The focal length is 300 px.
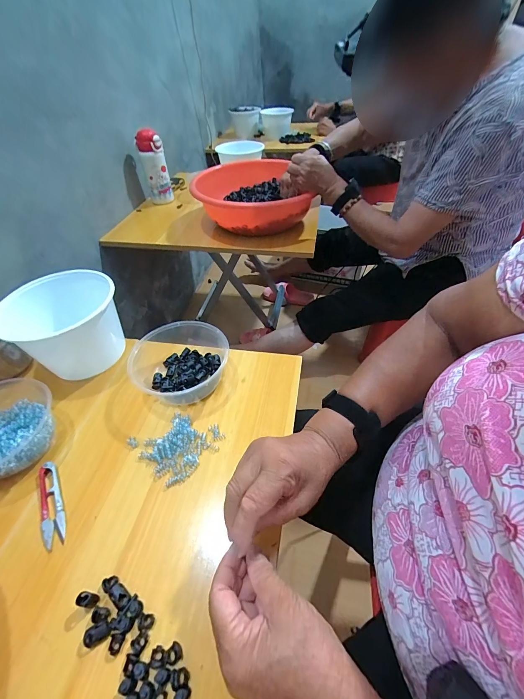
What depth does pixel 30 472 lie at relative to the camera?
383 millimetres

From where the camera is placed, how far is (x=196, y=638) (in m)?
0.271

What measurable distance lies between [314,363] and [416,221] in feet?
1.984

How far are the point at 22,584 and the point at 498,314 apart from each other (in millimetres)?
517

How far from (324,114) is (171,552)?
1775 mm

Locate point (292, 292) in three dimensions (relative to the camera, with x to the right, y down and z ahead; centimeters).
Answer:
(14.1, -26.1, 136.9)

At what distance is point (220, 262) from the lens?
1009mm

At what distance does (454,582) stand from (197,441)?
0.952ft

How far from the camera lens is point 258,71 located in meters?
1.837

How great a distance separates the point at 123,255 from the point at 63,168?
0.813 feet

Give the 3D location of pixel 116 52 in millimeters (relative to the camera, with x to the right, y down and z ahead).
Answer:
(-377, -768, 773)

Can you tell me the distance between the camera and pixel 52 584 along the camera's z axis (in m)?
0.303

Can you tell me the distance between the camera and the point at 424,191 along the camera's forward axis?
2.047 feet

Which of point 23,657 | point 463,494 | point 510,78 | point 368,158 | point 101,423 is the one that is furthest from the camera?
point 368,158

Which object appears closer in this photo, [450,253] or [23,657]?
[23,657]

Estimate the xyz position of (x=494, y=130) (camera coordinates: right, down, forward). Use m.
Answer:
(0.402, -0.378, 0.517)

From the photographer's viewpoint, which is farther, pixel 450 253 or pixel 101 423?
pixel 450 253

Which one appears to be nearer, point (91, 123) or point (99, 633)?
point (99, 633)

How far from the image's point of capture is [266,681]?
0.677 feet

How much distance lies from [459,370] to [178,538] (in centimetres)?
32.7

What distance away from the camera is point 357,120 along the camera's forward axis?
83.5 centimetres

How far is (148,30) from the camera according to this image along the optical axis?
0.850 meters

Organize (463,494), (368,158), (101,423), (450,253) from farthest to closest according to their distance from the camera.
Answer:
(368,158) > (450,253) > (101,423) > (463,494)
